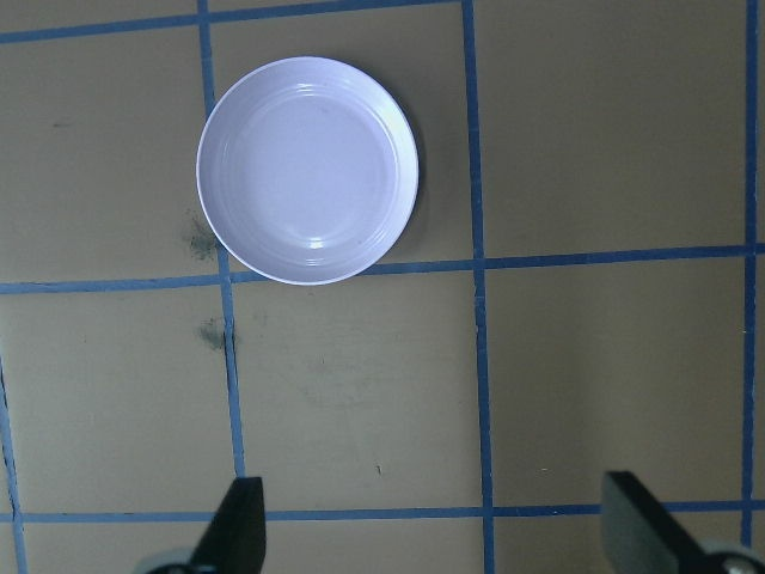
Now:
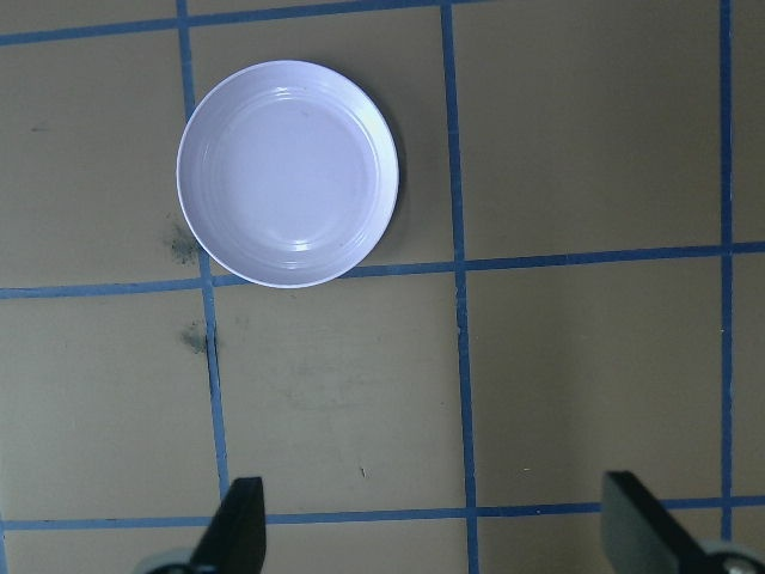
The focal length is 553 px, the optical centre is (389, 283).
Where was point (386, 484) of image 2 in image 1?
[403, 483]
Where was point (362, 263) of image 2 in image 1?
[381, 261]
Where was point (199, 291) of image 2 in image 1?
[217, 287]
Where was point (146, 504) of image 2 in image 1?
[163, 498]
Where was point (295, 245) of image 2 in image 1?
[314, 242]
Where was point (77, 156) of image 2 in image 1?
[97, 152]
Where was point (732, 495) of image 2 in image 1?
[752, 498]
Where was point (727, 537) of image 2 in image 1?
[746, 540]
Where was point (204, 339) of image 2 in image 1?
[223, 335]
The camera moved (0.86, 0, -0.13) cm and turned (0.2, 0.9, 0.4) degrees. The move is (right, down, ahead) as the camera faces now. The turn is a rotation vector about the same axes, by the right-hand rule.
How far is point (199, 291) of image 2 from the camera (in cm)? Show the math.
Match in image 1: (217, 287)
Lens distortion: small
With the camera's turn undone = (217, 287) rotated by (-0.2, -0.9, -0.4) degrees = (207, 290)
Shift in x = 207 − 199 = 8 px, too small to triangulate
Depth by eye ≈ 52.7 cm
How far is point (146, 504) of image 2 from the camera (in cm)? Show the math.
Match in image 1: (163, 498)
Lens distortion: small
With the camera's turn undone = (163, 498) rotated by (-0.2, -0.9, -0.4) degrees = (154, 503)
Shift in x = 154 − 146 = 8 px, too small to triangulate
Depth by eye ≈ 55.0 cm
